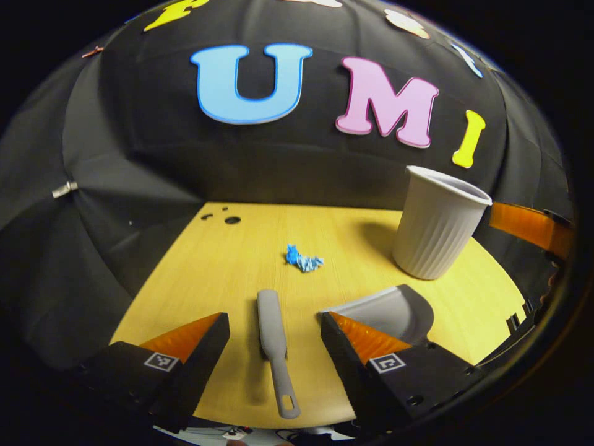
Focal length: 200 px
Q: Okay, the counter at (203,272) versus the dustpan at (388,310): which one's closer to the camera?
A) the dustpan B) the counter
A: A
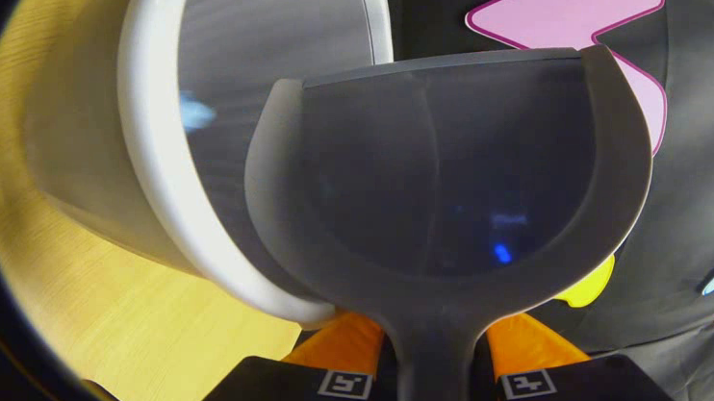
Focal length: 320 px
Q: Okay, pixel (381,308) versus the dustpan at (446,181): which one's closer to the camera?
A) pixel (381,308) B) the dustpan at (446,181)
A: A
